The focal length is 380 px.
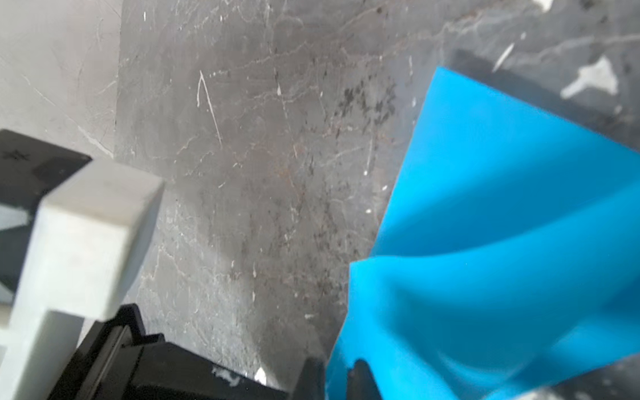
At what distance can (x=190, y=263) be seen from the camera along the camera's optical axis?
30.6cm

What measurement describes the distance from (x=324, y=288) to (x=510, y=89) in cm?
10.6

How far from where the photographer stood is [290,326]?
0.191m

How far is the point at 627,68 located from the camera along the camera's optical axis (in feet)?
0.251

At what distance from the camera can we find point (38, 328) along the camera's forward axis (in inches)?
3.82

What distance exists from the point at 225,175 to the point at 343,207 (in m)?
0.118

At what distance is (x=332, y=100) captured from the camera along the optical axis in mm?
156

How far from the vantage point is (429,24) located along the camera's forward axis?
11.6 cm

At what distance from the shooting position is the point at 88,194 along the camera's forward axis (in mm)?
96

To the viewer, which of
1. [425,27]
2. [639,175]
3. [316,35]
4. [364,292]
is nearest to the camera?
[639,175]

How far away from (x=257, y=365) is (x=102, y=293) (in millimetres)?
138

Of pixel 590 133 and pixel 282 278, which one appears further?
pixel 282 278

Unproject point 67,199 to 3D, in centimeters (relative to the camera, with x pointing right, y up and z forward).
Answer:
(-5.7, 0.1, 9.1)

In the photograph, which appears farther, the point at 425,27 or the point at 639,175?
the point at 425,27

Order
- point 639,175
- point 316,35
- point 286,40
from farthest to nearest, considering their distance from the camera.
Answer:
point 286,40 → point 316,35 → point 639,175

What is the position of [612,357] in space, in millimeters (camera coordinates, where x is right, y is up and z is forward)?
(62, -31, 82)

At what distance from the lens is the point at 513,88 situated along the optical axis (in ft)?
0.316

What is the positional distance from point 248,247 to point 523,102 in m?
0.168

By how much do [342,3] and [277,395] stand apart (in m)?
0.142

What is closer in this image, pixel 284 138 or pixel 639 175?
pixel 639 175

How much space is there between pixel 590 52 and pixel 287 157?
131 millimetres

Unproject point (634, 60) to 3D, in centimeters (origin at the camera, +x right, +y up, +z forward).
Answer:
(6.6, 2.7, 7.5)

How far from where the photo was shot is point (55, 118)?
0.596m
